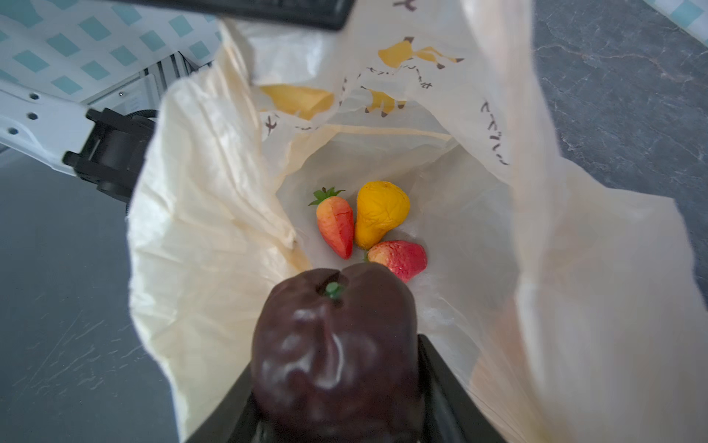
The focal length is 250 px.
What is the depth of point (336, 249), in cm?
30.1
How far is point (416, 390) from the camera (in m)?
0.068
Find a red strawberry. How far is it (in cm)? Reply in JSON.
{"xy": [335, 214], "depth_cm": 29.5}
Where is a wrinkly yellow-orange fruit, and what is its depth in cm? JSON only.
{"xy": [382, 199], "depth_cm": 28.5}
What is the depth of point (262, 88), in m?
0.077
